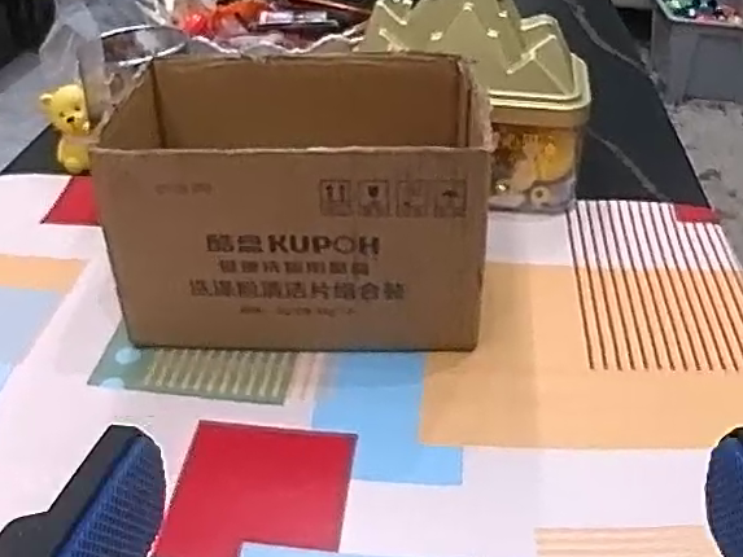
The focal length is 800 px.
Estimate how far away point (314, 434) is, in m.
0.449
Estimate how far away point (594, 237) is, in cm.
63.9
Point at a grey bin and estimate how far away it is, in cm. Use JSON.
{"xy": [700, 57], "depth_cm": 184.5}
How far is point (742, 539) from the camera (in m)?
0.104
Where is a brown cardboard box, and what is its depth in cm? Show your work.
Pixel: (276, 202)
Edge pixels: (96, 202), (488, 202)
Apparent span = 488 - 96 = 392 px
Actual span ≈ 22.9 cm
Depth = focal length * actual span / apparent span = 800 * 22.9 / 392 = 46.7 cm
